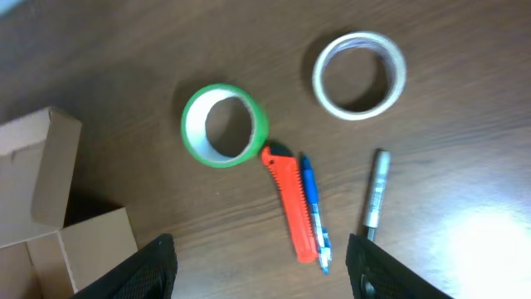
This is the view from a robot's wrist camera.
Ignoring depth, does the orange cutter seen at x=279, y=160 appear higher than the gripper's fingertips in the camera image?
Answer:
Yes
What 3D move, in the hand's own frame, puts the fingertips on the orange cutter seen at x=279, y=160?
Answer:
Right: 1.7 cm, down: 7.2 cm, forward: 20.9 cm
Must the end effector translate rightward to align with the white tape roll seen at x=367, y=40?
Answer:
Yes
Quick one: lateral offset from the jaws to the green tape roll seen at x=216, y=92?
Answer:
Left: 5.3 cm
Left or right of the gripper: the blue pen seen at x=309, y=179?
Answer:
Right
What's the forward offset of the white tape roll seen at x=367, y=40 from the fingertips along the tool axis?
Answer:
Roughly 23.7 cm
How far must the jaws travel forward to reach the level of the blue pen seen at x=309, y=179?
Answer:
Roughly 20.0 cm
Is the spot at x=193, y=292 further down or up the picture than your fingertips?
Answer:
Down
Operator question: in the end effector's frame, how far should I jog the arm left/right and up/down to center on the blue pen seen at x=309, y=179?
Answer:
Right: 5.2 cm, down: 9.2 cm
